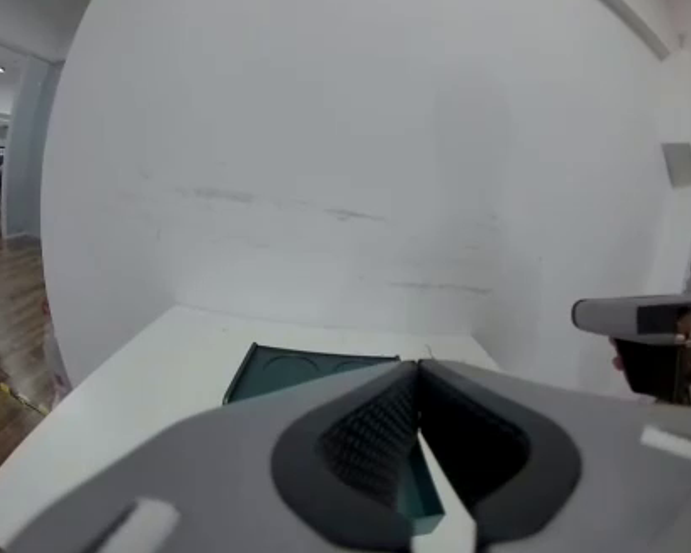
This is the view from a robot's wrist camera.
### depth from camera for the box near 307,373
14.8 inches.

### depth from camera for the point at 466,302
25.0 inches.

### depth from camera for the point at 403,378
3.7 inches.

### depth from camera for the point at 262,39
17.1 inches.

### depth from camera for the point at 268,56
17.6 inches.

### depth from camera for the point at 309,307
24.6 inches.

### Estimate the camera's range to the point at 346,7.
16.0 inches.

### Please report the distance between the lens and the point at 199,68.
17.8 inches.

